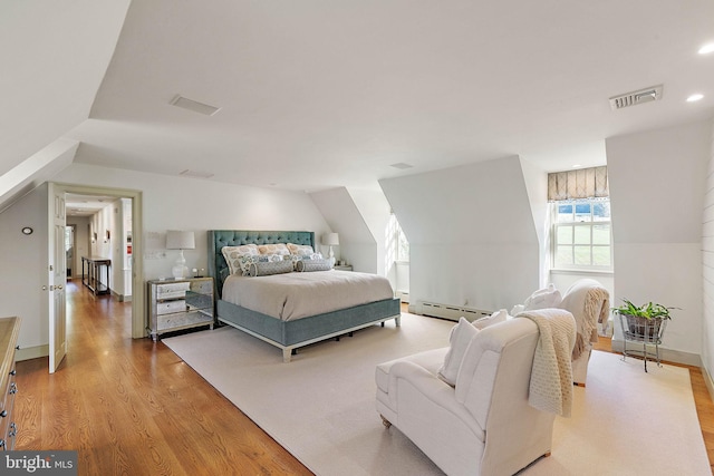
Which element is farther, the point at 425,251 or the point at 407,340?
the point at 425,251

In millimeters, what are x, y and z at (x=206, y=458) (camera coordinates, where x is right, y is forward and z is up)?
(-961, 2100, -1414)

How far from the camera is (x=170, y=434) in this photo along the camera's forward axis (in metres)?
2.36

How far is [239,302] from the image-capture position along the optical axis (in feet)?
15.1

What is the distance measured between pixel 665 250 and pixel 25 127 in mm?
5524

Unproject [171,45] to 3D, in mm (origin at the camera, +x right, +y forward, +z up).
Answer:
(-962, 1698, 1000)

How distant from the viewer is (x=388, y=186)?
5555 mm

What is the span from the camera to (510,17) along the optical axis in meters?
1.52

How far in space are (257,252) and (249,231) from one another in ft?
2.00

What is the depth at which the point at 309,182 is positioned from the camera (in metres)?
5.73

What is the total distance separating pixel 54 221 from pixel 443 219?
502 cm

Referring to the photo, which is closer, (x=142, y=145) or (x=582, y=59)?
(x=582, y=59)

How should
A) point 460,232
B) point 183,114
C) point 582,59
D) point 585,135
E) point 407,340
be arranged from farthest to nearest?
point 460,232 → point 407,340 → point 585,135 → point 183,114 → point 582,59

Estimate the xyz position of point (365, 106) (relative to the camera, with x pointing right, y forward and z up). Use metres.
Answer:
(0.07, 2.55, 1.03)

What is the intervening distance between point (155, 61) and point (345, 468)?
2.63 m

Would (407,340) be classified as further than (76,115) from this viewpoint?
Yes

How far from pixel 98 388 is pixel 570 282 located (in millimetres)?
6021

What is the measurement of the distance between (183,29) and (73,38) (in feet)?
1.60

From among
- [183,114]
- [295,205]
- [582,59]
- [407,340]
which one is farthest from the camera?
[295,205]

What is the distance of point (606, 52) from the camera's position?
6.01ft

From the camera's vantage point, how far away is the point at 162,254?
4.94m

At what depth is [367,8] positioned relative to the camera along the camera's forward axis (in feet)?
4.77

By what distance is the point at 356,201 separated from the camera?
6.38 m
